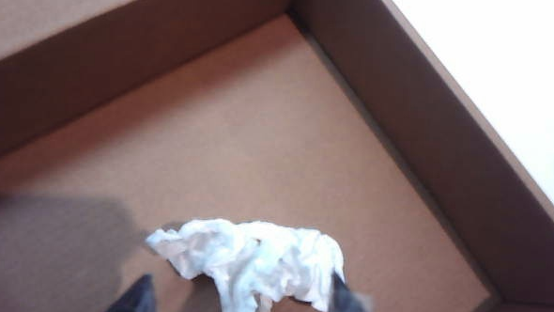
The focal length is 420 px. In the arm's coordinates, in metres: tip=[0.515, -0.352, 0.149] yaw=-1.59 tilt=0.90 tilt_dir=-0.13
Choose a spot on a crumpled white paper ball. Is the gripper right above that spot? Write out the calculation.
Crumpled white paper ball: at (251, 261)
Where the gripper would land: (231, 291)
Error right in the image ≈ 0.007 m
Error up in the image ≈ 0.010 m
Image right, in the arm's axes = (cos(yaw), sin(yaw)) = (cos(-1.59), sin(-1.59)) = (-0.019, -1.000)
Image up, in the arm's axes = (-sin(yaw), cos(yaw)) = (1.000, -0.019)
Move = error right × image right + error up × image up = 0.007 × (-0.019, -1.000) + 0.010 × (1.000, -0.019) = (0.010, -0.007) m
New position = tip + move = (0.515, -0.352) + (0.010, -0.007) = (0.525, -0.359) m
Distance to move = √(0.010² + (-0.007)²) = 0.012 m
Lined up (within 0.02 m)? 0.012 < 0.02, so yes
